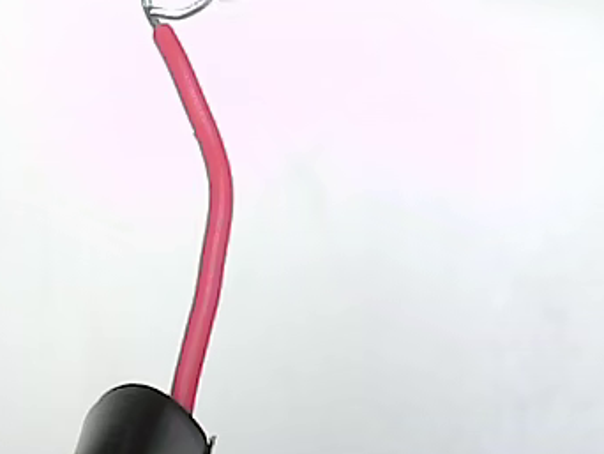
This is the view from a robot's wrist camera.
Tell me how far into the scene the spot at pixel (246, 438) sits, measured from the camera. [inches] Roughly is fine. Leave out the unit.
9
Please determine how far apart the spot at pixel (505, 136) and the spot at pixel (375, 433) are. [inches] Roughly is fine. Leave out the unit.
3
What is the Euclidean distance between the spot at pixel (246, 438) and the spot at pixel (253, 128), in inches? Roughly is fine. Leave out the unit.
3
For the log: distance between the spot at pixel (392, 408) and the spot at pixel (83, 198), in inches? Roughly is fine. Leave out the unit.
3
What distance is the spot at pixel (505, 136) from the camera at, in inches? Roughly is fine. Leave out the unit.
10
